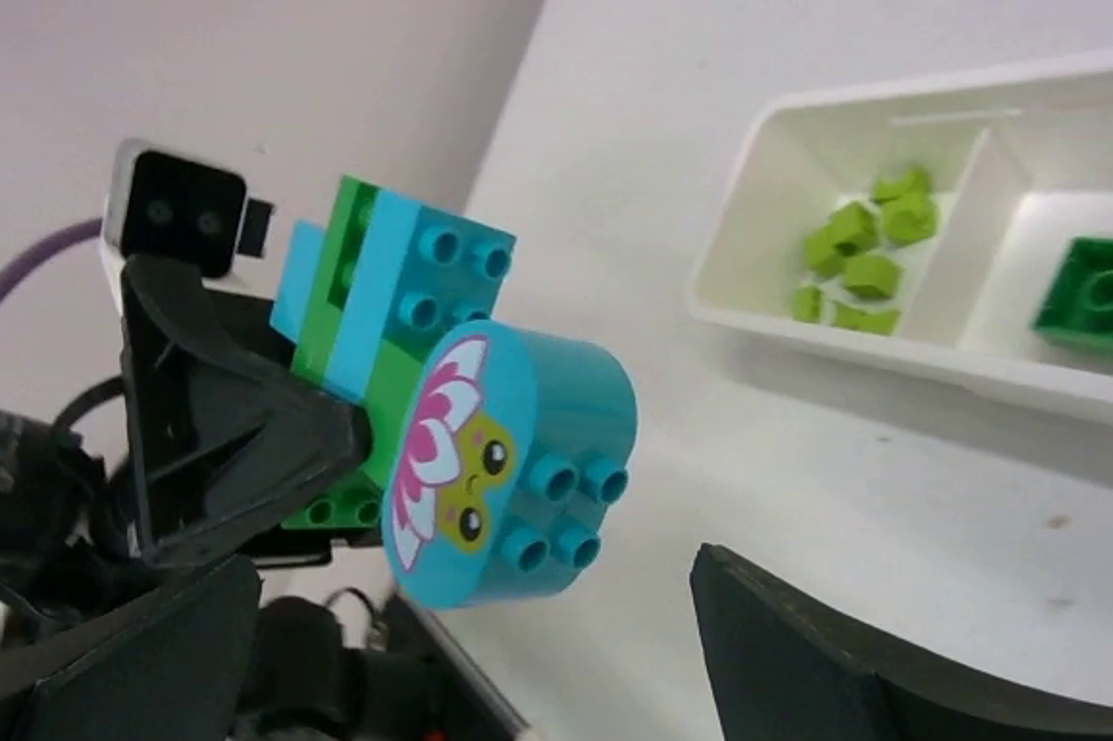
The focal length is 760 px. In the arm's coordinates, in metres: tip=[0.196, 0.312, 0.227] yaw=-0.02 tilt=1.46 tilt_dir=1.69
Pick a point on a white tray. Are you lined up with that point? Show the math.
White tray: pixel (1011, 143)
Going straight down, the gripper lands at: (473, 565)
Offset right in the picture ≈ 0.086 m
Offset up in the picture ≈ 0.168 m
Picture right, in the arm's axes = (cos(yaw), sin(yaw)) = (cos(-0.02), sin(-0.02)) = (1.000, -0.020)
Picture up, in the arm's axes = (-sin(yaw), cos(yaw)) = (0.020, 1.000)
Move = offset right * picture right + offset up * picture up = 0.086 * (1.000, -0.020) + 0.168 * (0.020, 1.000) = (0.089, 0.166) m
New position = tip + move = (0.196, 0.312) + (0.089, 0.166) = (0.285, 0.478) m
Length of the move = sqrt(0.089^2 + 0.166^2) = 0.188 m
Lined up (within 0.02 m)? 0.188 >= 0.02, so no
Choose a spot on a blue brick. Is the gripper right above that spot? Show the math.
Blue brick: pixel (289, 308)
Going straight down, the gripper lands at: (473, 565)
Offset right in the picture ≈ -0.050 m
Offset up in the picture ≈ 0.087 m
Picture right, in the arm's axes = (cos(yaw), sin(yaw)) = (cos(-0.02), sin(-0.02)) = (1.000, -0.020)
Picture up, in the arm's axes = (-sin(yaw), cos(yaw)) = (0.020, 1.000)
Move = offset right * picture right + offset up * picture up = -0.050 * (1.000, -0.020) + 0.087 * (0.020, 1.000) = (-0.048, 0.088) m
New position = tip + move = (0.196, 0.312) + (-0.048, 0.088) = (0.148, 0.400) m
Length of the move = sqrt((-0.048)^2 + 0.088^2) = 0.100 m
Lined up (within 0.02 m)? 0.100 >= 0.02, so no
